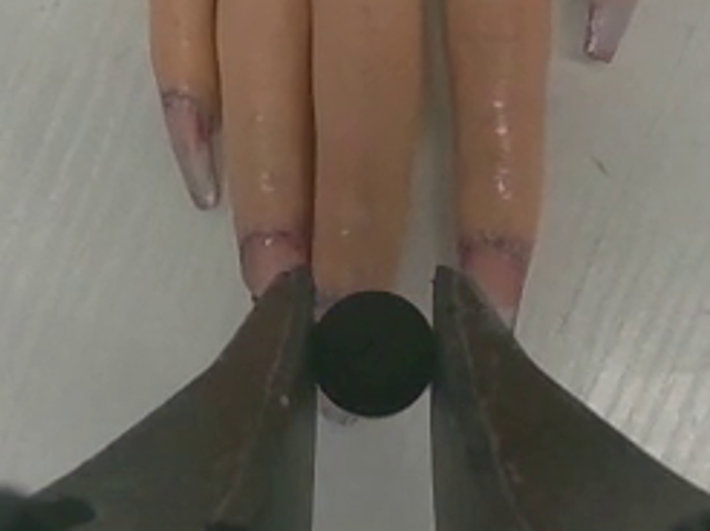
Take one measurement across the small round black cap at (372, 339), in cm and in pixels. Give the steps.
Real size: about 1.4 cm
Opposite edges: (372, 292), (372, 417)
Size in the image = 417 - 292 = 125 px
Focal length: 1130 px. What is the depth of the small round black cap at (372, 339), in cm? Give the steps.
Distance from the camera = focal length * real size / size in the image = 1130 * 1.4 / 125 = 12.7 cm
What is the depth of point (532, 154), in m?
0.177
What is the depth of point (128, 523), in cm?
7.2
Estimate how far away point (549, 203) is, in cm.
19.3
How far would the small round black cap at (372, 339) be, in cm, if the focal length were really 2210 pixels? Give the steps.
Distance from the camera = focal length * real size / size in the image = 2210 * 1.4 / 125 = 24.8 cm
